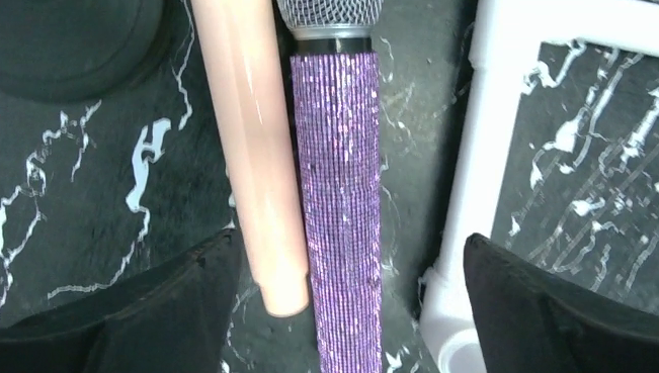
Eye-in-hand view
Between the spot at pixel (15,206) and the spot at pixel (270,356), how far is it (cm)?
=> 16.0 cm
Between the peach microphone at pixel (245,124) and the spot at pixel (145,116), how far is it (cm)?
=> 6.0 cm
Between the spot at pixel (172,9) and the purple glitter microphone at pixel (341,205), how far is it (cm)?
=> 12.6 cm
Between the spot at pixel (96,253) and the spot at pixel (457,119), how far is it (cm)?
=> 21.0 cm
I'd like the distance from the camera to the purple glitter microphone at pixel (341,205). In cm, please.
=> 21.2 cm
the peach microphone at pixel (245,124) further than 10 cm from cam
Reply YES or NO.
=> YES
